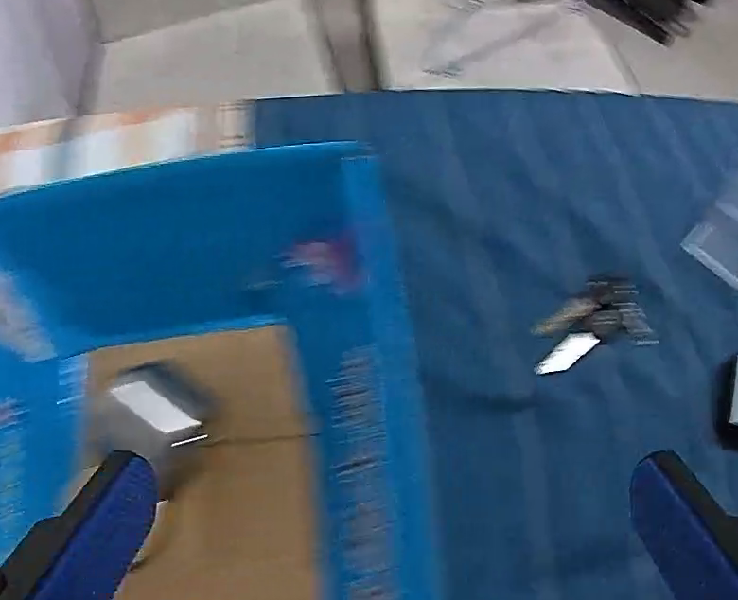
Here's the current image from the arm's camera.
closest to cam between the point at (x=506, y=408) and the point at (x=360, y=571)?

the point at (x=360, y=571)

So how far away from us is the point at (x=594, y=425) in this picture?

34.4 centimetres

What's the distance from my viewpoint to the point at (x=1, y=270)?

31.0 centimetres

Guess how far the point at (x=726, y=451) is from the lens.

33.2 centimetres

